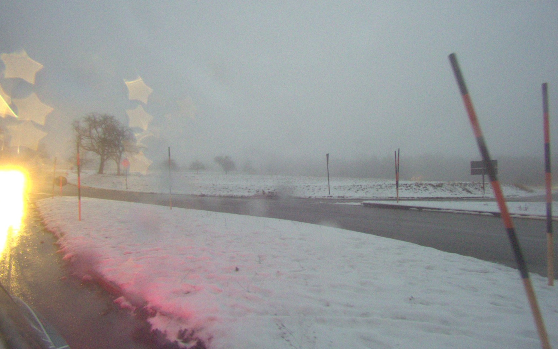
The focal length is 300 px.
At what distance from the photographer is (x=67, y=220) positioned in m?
9.05

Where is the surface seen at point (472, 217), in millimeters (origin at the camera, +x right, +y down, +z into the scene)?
(6843, 1494, 10665)

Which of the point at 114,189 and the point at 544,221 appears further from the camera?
the point at 114,189

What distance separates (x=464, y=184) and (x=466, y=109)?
117ft

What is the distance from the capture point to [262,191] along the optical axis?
23574 mm

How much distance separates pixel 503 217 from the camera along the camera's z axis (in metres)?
10.2

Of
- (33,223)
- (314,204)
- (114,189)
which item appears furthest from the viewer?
(114,189)

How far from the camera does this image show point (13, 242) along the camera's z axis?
682 centimetres

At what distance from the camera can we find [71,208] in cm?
1192

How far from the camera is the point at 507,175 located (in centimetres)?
207

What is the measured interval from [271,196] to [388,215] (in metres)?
10.6

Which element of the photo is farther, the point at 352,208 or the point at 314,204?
the point at 314,204

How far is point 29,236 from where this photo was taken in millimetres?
7389

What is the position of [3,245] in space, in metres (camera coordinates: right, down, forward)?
(-6.07, 1.53, 6.57)

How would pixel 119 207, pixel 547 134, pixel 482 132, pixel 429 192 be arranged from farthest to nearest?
pixel 429 192
pixel 119 207
pixel 547 134
pixel 482 132

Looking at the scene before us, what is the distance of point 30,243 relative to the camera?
22.3ft

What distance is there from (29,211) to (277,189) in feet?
49.5

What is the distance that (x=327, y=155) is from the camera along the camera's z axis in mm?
21181

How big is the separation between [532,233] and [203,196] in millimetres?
18290

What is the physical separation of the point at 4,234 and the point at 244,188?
56.3ft

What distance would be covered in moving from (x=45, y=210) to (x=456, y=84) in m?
14.8

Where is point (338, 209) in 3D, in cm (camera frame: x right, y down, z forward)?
(240, 137, 1214)
